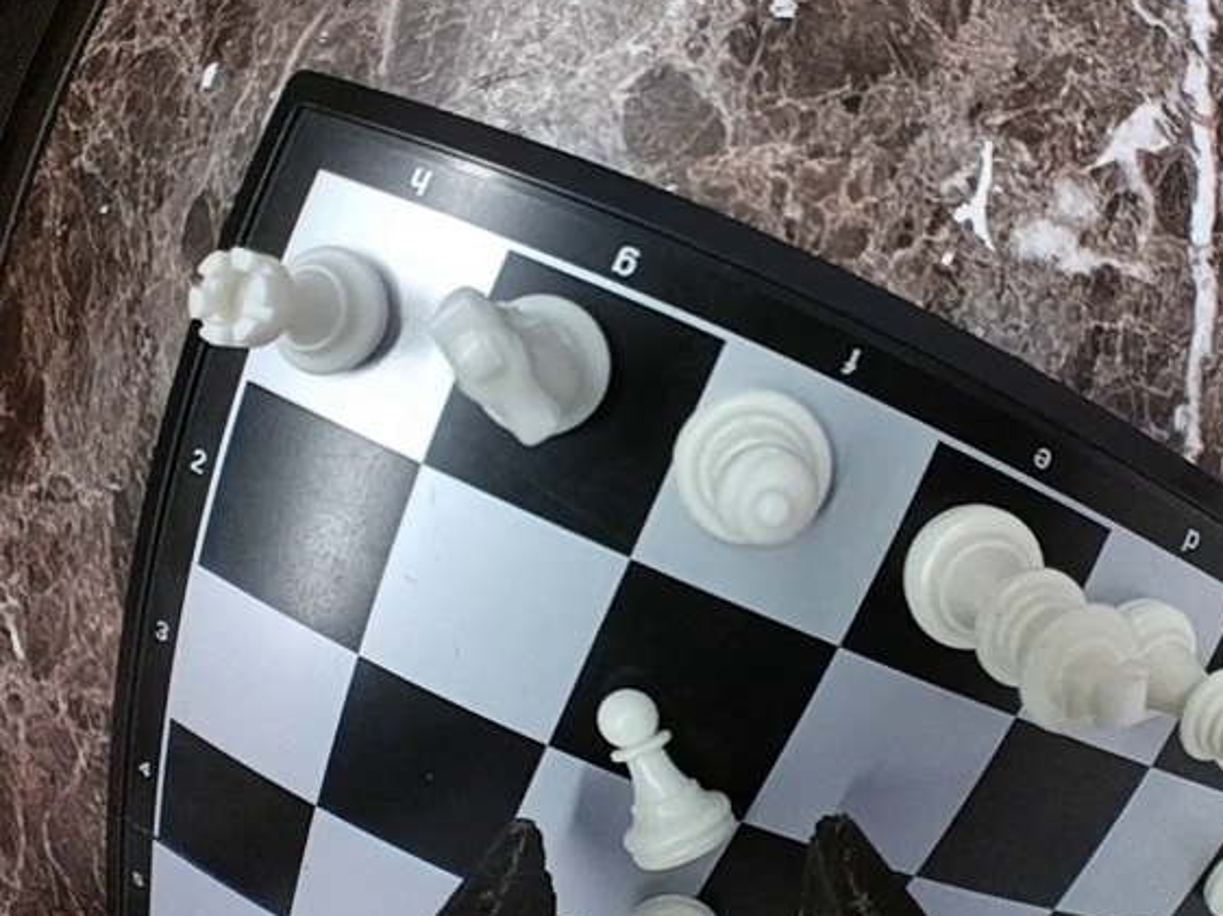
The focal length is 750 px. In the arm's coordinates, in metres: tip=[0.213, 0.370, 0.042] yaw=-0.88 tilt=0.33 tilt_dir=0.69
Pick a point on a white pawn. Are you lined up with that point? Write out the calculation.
White pawn: at (684, 821)
Spot straight below the gripper: (678, 854)
Offset right in the picture ~ 0.001 m
Offset up in the picture ~ 0.007 m
Picture right, in the arm's axes = (cos(yaw), sin(yaw)) = (cos(-0.88), sin(-0.88)) = (0.637, -0.771)
Picture up, in the arm's axes = (-sin(yaw), cos(yaw)) = (0.771, 0.637)
Move = offset right * picture right + offset up * picture up = 0.001 * (0.637, -0.771) + 0.007 * (0.771, 0.637) = (0.006, 0.004) m
Target = tip + move = (0.213, 0.370) + (0.006, 0.004) = (0.219, 0.374) m
Length of the move = sqrt(0.006**2 + 0.004**2) = 0.007 m
Lined up (within 0.02 m)? 0.007 < 0.02, so yes
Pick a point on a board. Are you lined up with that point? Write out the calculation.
Board: at (388, 610)
Spot straight below the gripper: (678, 854)
Offset right in the picture ~ -0.043 m
Offset up in the picture ~ 0.031 m
Picture right, in the arm's axes = (cos(yaw), sin(yaw)) = (cos(-0.88), sin(-0.88)) = (0.637, -0.771)
Picture up, in the arm's axes = (-sin(yaw), cos(yaw)) = (0.771, 0.637)
Move = offset right * picture right + offset up * picture up = -0.043 * (0.637, -0.771) + 0.031 * (0.771, 0.637) = (-0.003, 0.053) m
Target = tip + move = (0.213, 0.370) + (-0.003, 0.053) = (0.210, 0.423) m
Length of the move = sqrt((-0.003)**2 + 0.053**2) = 0.053 m
Lined up (within 0.02 m)? 0.053 >= 0.02, so no
